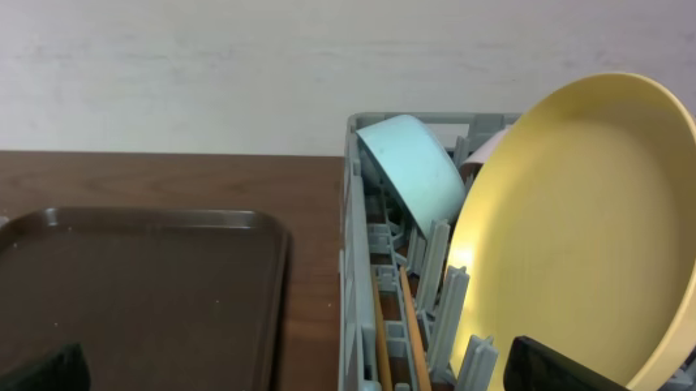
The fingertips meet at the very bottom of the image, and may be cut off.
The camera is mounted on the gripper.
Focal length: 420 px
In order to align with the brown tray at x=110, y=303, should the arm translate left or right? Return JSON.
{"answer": "left"}
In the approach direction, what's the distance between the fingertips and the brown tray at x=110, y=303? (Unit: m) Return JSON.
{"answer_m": 0.22}
